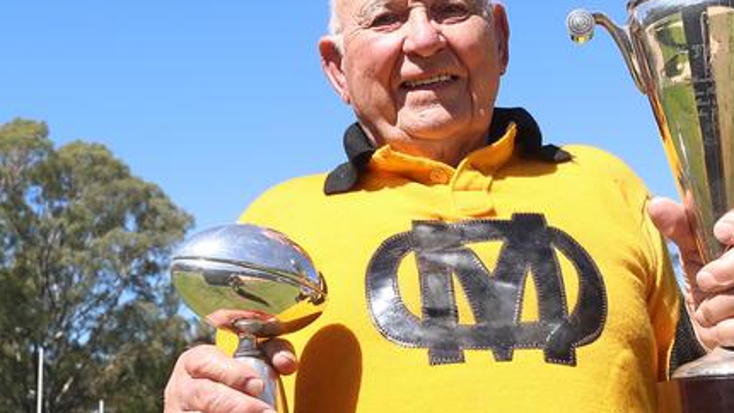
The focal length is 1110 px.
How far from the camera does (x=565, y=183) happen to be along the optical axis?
2.22 metres

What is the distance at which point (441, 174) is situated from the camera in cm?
221

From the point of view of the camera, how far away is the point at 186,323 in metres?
26.5

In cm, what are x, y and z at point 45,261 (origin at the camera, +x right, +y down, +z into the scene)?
(-753, 130, 2603)

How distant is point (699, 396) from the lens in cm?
164

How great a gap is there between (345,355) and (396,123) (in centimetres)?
52

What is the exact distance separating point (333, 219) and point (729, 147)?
2.57 ft

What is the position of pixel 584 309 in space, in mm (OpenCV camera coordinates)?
(390, 185, 1978)

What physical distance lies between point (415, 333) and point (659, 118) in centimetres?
56

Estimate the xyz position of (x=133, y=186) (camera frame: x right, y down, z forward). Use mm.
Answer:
(-5663, -478, 26993)

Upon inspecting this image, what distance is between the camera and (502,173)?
227cm

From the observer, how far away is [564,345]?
1.94m

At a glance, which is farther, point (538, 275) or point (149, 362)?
point (149, 362)

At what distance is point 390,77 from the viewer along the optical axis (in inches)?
88.0

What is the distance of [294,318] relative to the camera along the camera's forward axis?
6.17 feet

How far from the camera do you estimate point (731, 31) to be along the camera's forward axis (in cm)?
169

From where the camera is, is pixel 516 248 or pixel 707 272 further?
pixel 516 248

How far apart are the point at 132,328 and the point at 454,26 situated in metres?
24.8

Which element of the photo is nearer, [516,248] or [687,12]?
[687,12]

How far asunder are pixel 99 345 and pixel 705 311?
2586cm

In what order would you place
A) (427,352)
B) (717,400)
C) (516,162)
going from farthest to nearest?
(516,162)
(427,352)
(717,400)

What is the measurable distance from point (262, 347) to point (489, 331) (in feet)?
1.31

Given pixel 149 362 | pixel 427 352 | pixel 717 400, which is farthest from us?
pixel 149 362
